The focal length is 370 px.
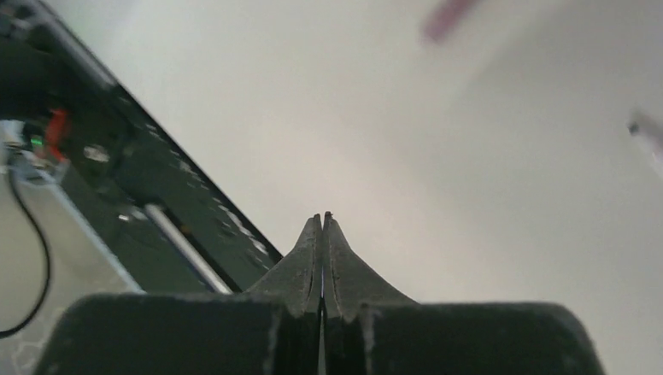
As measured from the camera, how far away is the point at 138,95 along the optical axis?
0.280 m

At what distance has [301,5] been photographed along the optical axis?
0.218 m

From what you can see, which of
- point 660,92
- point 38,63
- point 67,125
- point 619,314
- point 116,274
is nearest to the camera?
point 660,92

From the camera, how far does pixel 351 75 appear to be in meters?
0.214

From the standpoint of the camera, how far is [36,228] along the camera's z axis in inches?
14.05

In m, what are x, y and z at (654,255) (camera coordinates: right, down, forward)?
(0.151, 0.032, 0.173)

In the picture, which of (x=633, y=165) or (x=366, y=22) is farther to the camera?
(x=366, y=22)

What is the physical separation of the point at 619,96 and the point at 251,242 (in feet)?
0.741

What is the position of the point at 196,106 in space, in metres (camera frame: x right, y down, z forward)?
(-0.097, -0.058, 0.261)

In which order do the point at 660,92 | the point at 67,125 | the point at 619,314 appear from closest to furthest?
1. the point at 660,92
2. the point at 619,314
3. the point at 67,125

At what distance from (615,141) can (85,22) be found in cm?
36.9

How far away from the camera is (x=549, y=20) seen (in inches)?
6.78

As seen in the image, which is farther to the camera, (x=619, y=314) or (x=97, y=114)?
(x=97, y=114)

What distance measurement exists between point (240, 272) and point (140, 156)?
0.400 ft

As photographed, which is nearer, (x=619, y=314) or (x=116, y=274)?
(x=619, y=314)

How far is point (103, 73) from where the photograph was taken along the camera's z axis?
28.8cm

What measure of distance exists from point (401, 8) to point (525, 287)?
0.163m

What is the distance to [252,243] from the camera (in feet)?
0.859

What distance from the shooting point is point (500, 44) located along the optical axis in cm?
18.2

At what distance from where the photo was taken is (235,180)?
259 mm

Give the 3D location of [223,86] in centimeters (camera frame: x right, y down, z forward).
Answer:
(-7.4, -6.9, 24.9)

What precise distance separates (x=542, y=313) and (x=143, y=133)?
30.1cm

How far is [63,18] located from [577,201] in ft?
1.286
